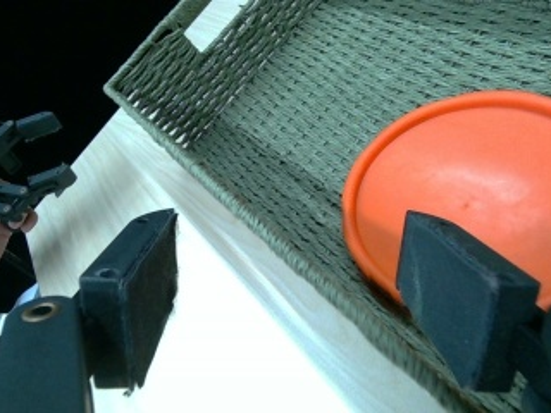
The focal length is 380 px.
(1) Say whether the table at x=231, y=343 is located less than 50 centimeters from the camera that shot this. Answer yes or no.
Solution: Yes
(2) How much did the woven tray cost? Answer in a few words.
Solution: Can't tell from the photo
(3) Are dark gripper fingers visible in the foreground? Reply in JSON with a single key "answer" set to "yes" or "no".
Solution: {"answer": "yes"}
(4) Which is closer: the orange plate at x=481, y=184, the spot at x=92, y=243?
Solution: The orange plate at x=481, y=184
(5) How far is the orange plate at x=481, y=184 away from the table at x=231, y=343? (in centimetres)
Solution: 20.4 centimeters
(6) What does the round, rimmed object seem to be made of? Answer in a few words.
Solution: Smooth plastic
